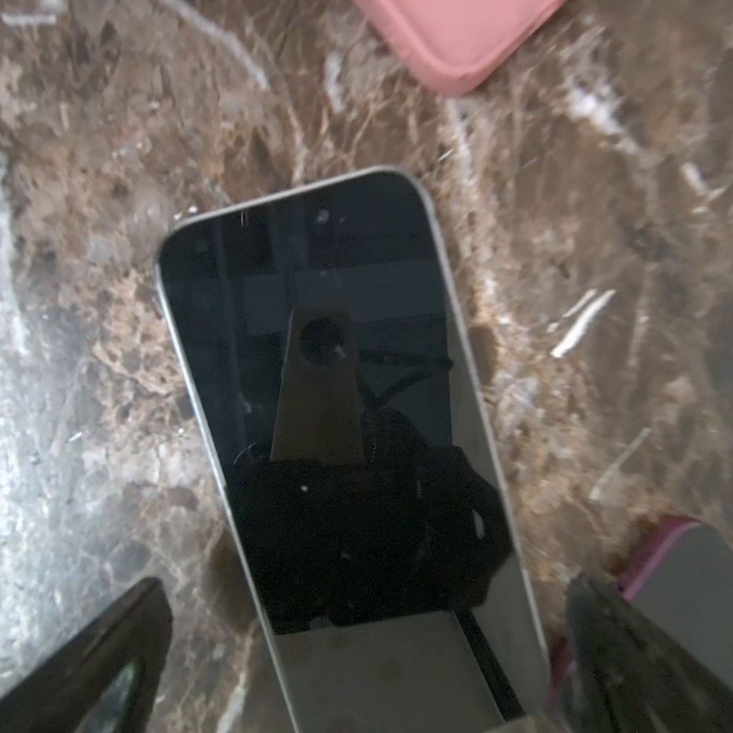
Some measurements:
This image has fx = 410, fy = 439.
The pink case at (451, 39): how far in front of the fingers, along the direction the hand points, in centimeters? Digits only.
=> 7.6
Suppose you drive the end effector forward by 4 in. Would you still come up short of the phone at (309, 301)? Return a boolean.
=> False
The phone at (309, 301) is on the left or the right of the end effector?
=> left
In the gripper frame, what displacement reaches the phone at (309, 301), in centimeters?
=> 1.4 left, then 5.4 up, then 3.9 forward
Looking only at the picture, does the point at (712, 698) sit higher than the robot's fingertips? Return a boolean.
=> False
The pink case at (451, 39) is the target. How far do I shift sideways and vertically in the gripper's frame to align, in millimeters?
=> 25 right, then 111 up
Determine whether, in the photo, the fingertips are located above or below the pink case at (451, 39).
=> Below
